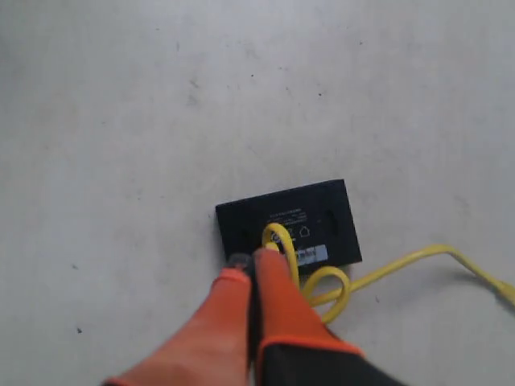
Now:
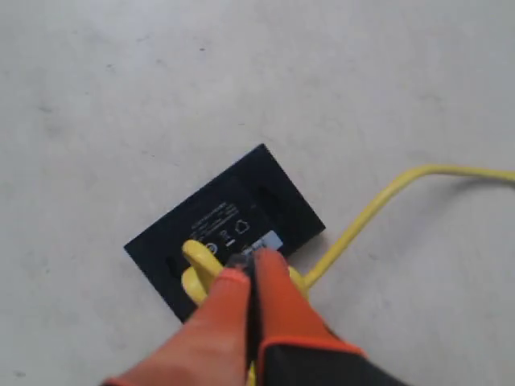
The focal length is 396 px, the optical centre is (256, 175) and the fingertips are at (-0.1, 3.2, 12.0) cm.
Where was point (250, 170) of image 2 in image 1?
[327, 194]
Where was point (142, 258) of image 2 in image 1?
[224, 222]
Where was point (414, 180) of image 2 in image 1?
[438, 253]
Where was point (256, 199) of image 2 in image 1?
[322, 217]
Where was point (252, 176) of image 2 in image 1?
[327, 199]
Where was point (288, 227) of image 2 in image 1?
[336, 248]
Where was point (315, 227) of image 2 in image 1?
[354, 257]
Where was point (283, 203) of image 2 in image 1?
[340, 229]
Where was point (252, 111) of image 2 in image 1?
[337, 153]
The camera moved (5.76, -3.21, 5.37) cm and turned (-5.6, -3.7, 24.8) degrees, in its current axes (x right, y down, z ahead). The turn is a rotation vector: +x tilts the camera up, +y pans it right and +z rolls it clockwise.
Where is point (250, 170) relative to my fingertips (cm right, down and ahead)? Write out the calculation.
Match in image 1: (327, 194)
Lens distortion: small
Without the rotation = (327, 194) rotated by (5.6, 3.7, -24.8) degrees = (346, 119)
Shift in x = 346 − 250 = 96 px
Pixels from centre = 346 − 256 = 90 px
Depth = (focal length × move right − pixels from centre × move ahead) ÷ shift = (396 × 5.76 − 90 × 5.37) ÷ 96 = (2280.96 − 483.3) ÷ 96 = 1797.66 ÷ 96 = 18.7 cm
Right of the camera = (x − centre x) × depth ÷ focal length = (250 − 256) × 18.7 ÷ 396 = -0.3 cm
Down from the camera = (y − centre y) × depth ÷ focal length = (170 − 175) × 18.7 ÷ 396 = -0.2 cm
Offset = (right, down, depth) − fingertips = (-0.3, -0.2, 18.7) − (-0.1, 3.2, 12.0) = (-0.2, -3.4, 6.7) cm
Would the fingertips close on that exact spot? no
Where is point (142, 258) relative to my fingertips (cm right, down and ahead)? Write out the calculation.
Match in image 1: (224, 222)
Lens distortion: small
Without the rotation = (224, 222) rotated by (5.6, 3.7, -24.8) degrees = (263, 188)
Shift in x = 263 − 142 = 121 px
Pixels from centre = 263 − 256 = 7 px
Depth = (focal length × move right − pixels from centre × move ahead) ÷ shift = (396 × 5.76 − 7 × 5.37) ÷ 121 = (2280.96 − 37.59) ÷ 121 = 2243.37 ÷ 121 = 18.5 cm
Right of the camera = (x − centre x) × depth ÷ focal length = (142 − 256) × 18.5 ÷ 396 = -5.3 cm
Down from the camera = (y − centre y) × depth ÷ focal length = (258 − 175) × 18.5 ÷ 396 = 3.9 cm
Offset = (right, down, depth) − fingertips = (-5.3, 3.9, 18.5) − (-0.1, 3.2, 12.0) = (-5.2, 0.7, 6.5) cm
Would the fingertips close on that exact spot? no
